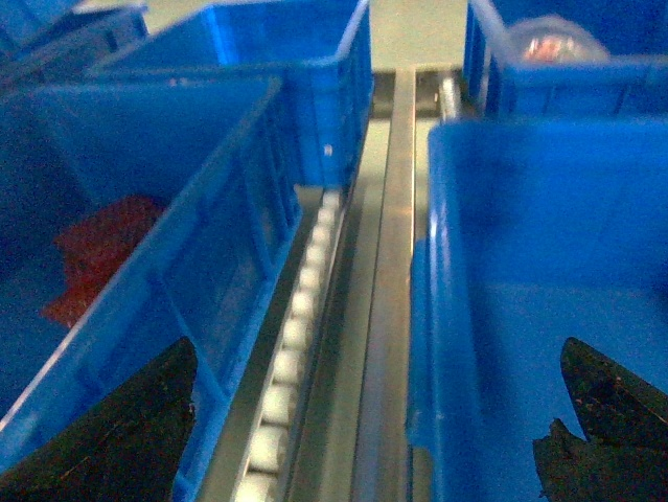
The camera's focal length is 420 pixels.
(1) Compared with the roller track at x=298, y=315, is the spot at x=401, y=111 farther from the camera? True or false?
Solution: true
